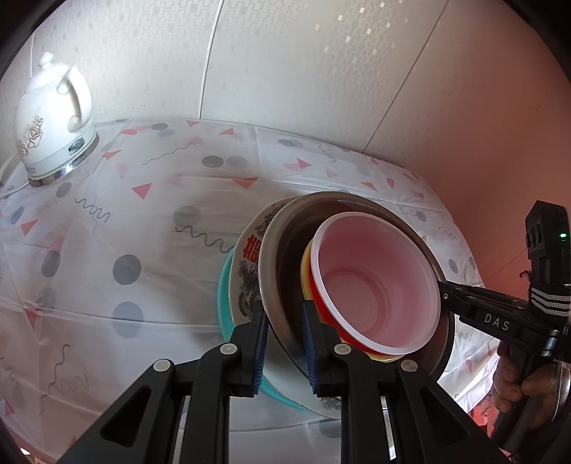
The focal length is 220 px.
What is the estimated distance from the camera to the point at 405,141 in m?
0.47

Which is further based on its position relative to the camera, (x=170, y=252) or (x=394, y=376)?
(x=170, y=252)

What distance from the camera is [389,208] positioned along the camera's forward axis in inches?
13.48

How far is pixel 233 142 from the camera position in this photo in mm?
316

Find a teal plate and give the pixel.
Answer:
[223, 303]

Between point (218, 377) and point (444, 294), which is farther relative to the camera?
point (444, 294)

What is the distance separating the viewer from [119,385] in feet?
0.36

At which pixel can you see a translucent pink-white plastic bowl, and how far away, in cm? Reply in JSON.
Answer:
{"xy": [375, 286], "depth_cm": 18.9}

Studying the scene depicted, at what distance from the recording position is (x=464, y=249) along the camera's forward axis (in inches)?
14.50

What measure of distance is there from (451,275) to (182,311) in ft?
1.35

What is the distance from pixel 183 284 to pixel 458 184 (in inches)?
39.30

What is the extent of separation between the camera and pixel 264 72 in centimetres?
29.3

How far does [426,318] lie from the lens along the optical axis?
0.14 metres

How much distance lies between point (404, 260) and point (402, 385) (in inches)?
5.53

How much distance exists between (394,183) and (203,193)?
0.37 metres

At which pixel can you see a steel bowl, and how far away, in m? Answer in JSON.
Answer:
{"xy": [291, 246], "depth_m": 0.155}

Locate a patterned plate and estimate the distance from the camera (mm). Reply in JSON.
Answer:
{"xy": [246, 271], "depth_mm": 148}

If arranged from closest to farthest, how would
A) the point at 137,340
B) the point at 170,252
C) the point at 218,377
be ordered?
the point at 218,377 < the point at 137,340 < the point at 170,252

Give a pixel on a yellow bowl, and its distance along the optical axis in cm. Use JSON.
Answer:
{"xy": [306, 264], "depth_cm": 13.7}

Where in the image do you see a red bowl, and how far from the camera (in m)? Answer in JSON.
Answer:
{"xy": [323, 307], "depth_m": 0.119}

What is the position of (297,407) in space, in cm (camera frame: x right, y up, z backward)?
(1.1, -12.5, -14.1)

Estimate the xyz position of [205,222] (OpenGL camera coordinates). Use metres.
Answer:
(-0.082, 0.028, -0.218)

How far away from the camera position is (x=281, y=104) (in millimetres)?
357
